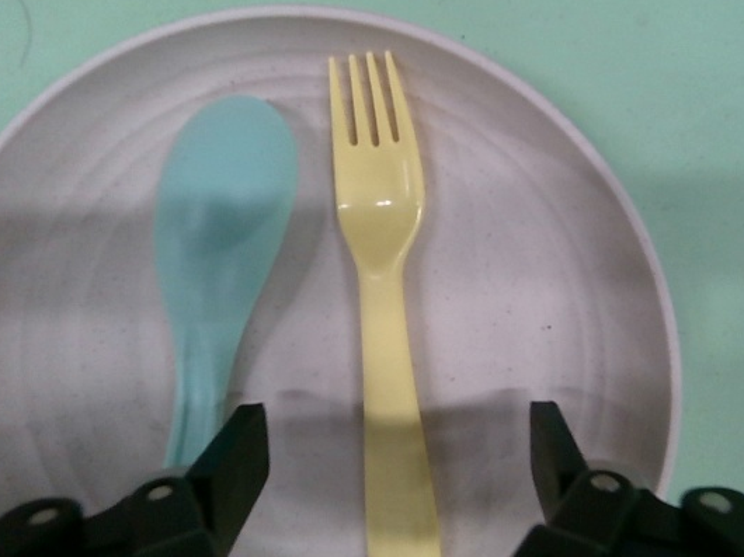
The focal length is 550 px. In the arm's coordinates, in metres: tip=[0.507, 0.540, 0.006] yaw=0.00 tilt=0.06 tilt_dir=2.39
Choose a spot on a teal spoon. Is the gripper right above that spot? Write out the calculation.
Teal spoon: pixel (226, 191)
Going straight down, the gripper lands at: (398, 420)
Offset right in the image ≈ -0.042 m
Offset up in the image ≈ 0.070 m
Image right, in the arm's axes = (cos(yaw), sin(yaw)) = (cos(0.00), sin(0.00)) = (1.000, 0.000)
Image up, in the arm's axes = (-sin(yaw), cos(yaw)) = (0.000, 1.000)
Move = offset right * image right + offset up * image up = -0.042 * (1.000, 0.000) + 0.070 * (0.000, 1.000) = (-0.042, 0.070) m
New position = tip + move = (0.507, 0.540) + (-0.042, 0.070) = (0.465, 0.610) m
Length of the move = sqrt((-0.042)^2 + 0.070^2) = 0.082 m
Lined up (within 0.02 m)? 0.082 >= 0.02, so no
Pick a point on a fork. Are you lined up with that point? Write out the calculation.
Fork: pixel (379, 181)
Going straight down, the gripper lands at: (398, 420)
Offset right in the image ≈ -0.002 m
Offset up in the image ≈ 0.072 m
Image right, in the arm's axes = (cos(yaw), sin(yaw)) = (cos(0.00), sin(0.00)) = (1.000, 0.000)
Image up, in the arm's axes = (-sin(yaw), cos(yaw)) = (0.000, 1.000)
Move = offset right * image right + offset up * image up = -0.002 * (1.000, 0.000) + 0.072 * (0.000, 1.000) = (-0.002, 0.072) m
New position = tip + move = (0.507, 0.540) + (-0.002, 0.072) = (0.505, 0.612) m
Length of the move = sqrt((-0.002)^2 + 0.072^2) = 0.072 m
Lined up (within 0.02 m)? 0.072 >= 0.02, so no
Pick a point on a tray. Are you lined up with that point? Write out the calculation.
Tray: pixel (698, 23)
Going straight down, the gripper lands at: (398, 420)
Offset right in the image ≈ 0.089 m
Offset up in the image ≈ 0.116 m
Image right, in the arm's axes = (cos(yaw), sin(yaw)) = (cos(0.00), sin(0.00)) = (1.000, 0.000)
Image up, in the arm's axes = (-sin(yaw), cos(yaw)) = (0.000, 1.000)
Move = offset right * image right + offset up * image up = 0.089 * (1.000, 0.000) + 0.116 * (0.000, 1.000) = (0.089, 0.116) m
New position = tip + move = (0.507, 0.540) + (0.089, 0.116) = (0.596, 0.656) m
Length of the move = sqrt(0.089^2 + 0.116^2) = 0.146 m
Lined up (within 0.02 m)? 0.146 >= 0.02, so no
